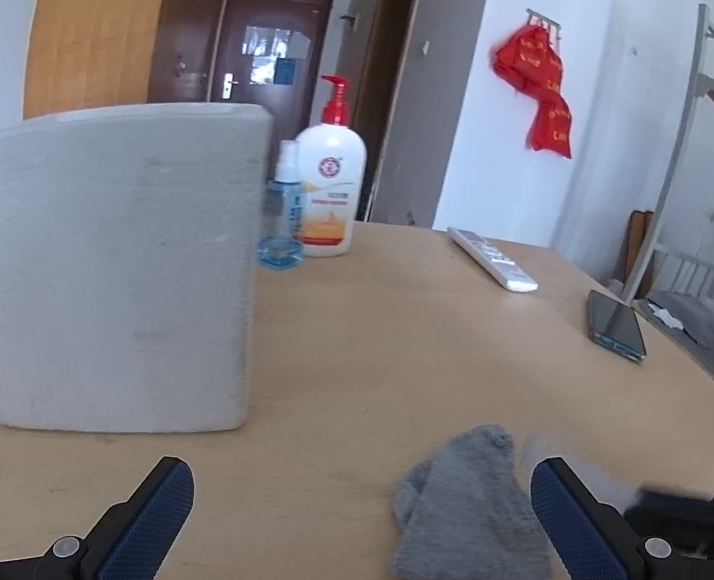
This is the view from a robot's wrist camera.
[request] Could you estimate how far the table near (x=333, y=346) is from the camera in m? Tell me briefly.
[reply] It's about 0.299 m away.
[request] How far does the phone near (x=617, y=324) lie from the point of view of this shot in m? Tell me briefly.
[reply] The depth is 0.419 m.
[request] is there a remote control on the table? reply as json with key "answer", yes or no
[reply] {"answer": "yes"}
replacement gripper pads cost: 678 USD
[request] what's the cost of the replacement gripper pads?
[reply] 678 USD
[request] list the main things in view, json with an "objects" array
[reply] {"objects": ["table", "white block", "pump bottle", "spray bottle", "remote control", "phone", "grey cloth", "red bags", "door", "bed frame"]}
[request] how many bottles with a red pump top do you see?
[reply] just one
